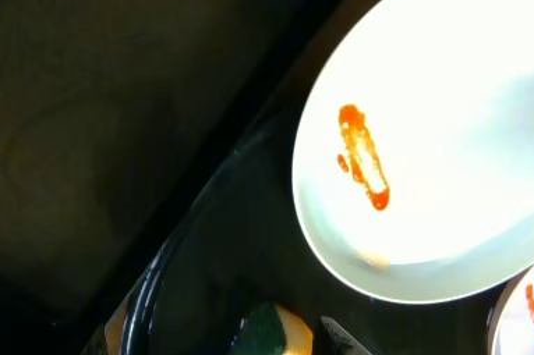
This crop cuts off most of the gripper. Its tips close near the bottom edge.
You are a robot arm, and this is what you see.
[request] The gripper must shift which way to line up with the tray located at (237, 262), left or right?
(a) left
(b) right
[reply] (b)
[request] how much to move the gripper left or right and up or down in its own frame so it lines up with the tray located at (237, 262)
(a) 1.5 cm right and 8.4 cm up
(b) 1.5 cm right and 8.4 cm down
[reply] (b)
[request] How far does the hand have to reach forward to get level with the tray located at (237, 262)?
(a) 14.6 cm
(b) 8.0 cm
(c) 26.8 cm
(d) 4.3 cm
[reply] (a)
